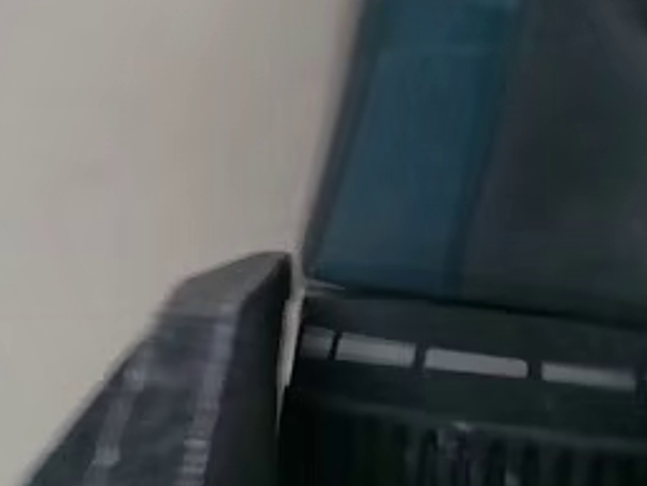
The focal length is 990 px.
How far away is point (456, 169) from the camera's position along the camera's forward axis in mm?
76

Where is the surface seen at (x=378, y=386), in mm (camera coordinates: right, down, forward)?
(4, 11, 76)

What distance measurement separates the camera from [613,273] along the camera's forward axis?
76 millimetres

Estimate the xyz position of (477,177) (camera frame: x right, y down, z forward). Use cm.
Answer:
(1.2, -0.5, 7.6)

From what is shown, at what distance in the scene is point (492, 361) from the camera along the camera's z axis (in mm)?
75

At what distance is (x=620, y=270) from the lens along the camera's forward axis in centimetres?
7.6

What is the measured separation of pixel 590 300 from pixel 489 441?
13 mm

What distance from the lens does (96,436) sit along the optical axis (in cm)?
6.9

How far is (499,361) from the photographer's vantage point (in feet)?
0.246

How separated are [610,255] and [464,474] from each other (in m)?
0.020

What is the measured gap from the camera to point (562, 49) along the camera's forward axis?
2.99 inches

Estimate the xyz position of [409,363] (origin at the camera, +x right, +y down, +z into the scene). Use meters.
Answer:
(0.007, 0.009, 0.076)

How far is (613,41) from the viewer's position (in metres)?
0.077

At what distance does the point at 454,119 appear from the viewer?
0.251 feet
